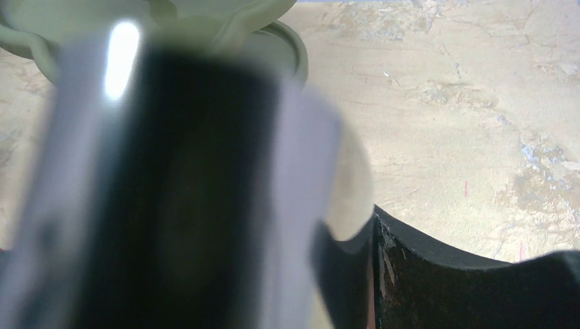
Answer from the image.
1. Which one is more distant from the lens: pixel 485,190 or pixel 511,45?
pixel 511,45
2. Tell me the distance from the camera to pixel 321,32. Use centimeters.
about 39.7 centimetres
3. Say how far pixel 511,45 is from pixel 435,114. Use centimeters.
about 16.2 centimetres
4. How far is pixel 519,78 from me, looking through this camera? Use centimeters.
about 35.2 centimetres
5. Who's farther from the camera here, pixel 260,14 or pixel 435,114?
pixel 435,114
